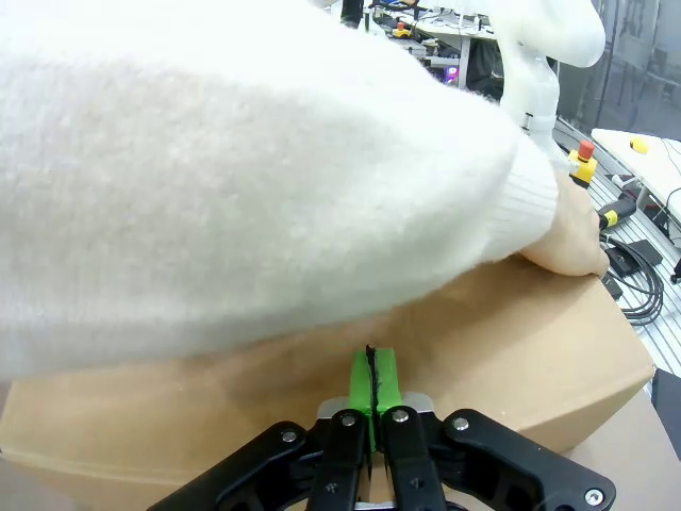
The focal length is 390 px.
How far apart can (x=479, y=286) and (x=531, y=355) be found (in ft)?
0.165

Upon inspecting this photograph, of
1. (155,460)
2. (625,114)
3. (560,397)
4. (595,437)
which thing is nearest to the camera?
(155,460)

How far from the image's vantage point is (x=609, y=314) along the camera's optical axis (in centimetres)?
18.8

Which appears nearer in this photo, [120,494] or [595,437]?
[120,494]

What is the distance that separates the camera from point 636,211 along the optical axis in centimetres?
70.0

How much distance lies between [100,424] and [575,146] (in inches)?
137.79

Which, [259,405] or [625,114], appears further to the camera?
[625,114]

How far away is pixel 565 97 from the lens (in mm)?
2962

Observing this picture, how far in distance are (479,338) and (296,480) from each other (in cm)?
12.2

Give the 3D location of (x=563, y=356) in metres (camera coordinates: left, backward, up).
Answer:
(-0.116, -0.171, -0.050)

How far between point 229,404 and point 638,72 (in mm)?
3418

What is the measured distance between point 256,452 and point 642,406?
0.327m

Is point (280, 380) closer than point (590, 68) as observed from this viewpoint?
Yes

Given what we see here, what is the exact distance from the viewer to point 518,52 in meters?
0.573

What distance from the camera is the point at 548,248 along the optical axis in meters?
0.176

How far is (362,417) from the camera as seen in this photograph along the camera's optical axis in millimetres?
103

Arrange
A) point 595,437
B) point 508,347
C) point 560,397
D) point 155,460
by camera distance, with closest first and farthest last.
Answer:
point 155,460 < point 560,397 < point 508,347 < point 595,437

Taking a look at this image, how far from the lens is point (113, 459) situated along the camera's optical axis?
13.1 centimetres

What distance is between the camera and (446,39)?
194.1cm

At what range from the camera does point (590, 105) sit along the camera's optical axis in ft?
8.916

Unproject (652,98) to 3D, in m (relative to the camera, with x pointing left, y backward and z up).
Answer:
(-2.399, -2.028, 1.224)

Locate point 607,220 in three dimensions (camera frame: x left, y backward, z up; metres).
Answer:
(-0.516, -0.611, 0.074)

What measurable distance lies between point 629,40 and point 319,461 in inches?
137.59
